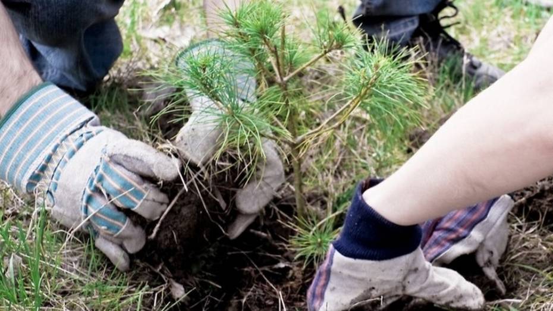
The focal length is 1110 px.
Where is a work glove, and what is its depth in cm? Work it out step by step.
Pixel: (210, 135)
Edge pixels: (198, 46), (253, 220)
Apparent span = √((253 − 198)² + (220 − 46)²) = 182 px
True span ≈ 22.0 cm
Depth = focal length × true span ÷ apparent span = 1110 × 22.0 ÷ 182 = 134.2 cm
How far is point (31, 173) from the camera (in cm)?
132.9
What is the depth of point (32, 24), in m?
1.494
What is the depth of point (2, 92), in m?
1.357
